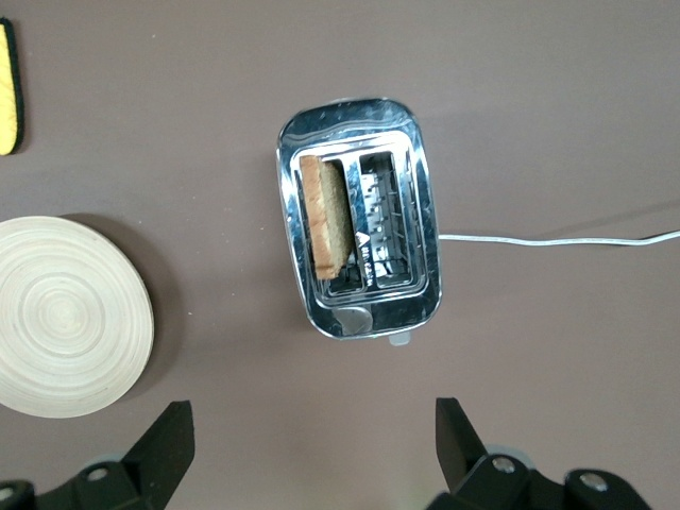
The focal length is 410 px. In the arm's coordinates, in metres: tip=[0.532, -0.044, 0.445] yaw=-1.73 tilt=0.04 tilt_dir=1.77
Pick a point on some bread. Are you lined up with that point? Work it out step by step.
Bread: at (326, 204)
Where the gripper would land: (339, 277)
Gap right in the picture: about -0.011 m
Gap up in the picture: about 0.078 m
Picture right, in the arm's axes = (cos(yaw), sin(yaw)) = (cos(-1.73), sin(-1.73)) = (-0.159, -0.987)
Picture up, in the arm's axes = (-sin(yaw), cos(yaw)) = (0.987, -0.159)
Move = gap right * picture right + gap up * picture up = -0.011 * (-0.159, -0.987) + 0.078 * (0.987, -0.159) = (0.079, -0.002) m
Target = tip + move = (0.532, -0.044) + (0.079, -0.002) = (0.611, -0.046) m
Distance to move = sqrt(0.079^2 + (-0.002)^2) = 0.079 m
Lined up (within 0.02 m)? 0.079 >= 0.02, so no
